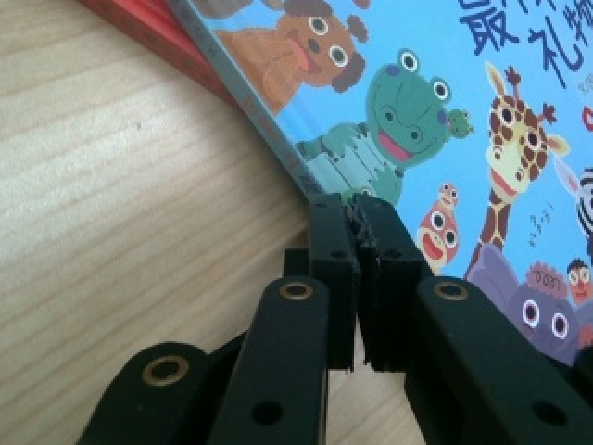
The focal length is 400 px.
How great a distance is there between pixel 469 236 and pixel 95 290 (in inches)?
4.53

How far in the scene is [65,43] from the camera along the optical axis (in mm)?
103

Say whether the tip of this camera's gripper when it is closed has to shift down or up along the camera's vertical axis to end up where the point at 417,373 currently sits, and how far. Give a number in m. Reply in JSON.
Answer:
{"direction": "down", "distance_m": 0.027}

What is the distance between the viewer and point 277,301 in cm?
6.9

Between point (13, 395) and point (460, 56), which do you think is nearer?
point (13, 395)

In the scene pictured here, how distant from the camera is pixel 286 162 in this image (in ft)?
0.374

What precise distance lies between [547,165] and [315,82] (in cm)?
11.9

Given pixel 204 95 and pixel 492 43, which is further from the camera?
pixel 492 43

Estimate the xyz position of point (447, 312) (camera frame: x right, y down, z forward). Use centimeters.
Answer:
(2.5, 1.5, 6.6)

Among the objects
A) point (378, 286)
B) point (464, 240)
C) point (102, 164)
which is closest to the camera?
point (378, 286)

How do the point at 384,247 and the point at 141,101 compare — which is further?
the point at 141,101

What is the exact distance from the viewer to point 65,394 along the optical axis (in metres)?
0.092

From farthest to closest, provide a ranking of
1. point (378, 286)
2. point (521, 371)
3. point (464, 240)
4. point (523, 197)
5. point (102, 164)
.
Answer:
point (523, 197) > point (464, 240) > point (102, 164) > point (378, 286) > point (521, 371)

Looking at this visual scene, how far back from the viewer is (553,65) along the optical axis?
0.589 feet

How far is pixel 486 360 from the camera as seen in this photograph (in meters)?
0.055

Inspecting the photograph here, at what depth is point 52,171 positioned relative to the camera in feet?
0.320

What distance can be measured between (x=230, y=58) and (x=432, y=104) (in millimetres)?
72

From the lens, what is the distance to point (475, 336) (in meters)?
0.060

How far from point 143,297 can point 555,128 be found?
17.9cm

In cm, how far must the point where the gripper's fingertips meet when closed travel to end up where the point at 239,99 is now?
4.7

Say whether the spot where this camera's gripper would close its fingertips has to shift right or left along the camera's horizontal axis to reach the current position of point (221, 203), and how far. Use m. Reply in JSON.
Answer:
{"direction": "left", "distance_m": 0.034}

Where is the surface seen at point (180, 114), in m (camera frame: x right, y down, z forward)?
(-0.032, -0.030, 0.113)

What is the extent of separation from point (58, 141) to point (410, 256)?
0.285 ft

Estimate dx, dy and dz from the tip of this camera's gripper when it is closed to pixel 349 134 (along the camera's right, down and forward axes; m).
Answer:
(0.002, -0.027, 0.002)

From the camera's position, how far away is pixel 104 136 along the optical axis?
10.4 centimetres

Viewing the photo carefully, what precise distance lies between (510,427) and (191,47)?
107 millimetres

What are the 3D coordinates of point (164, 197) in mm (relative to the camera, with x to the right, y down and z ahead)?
(-35, -7, 108)
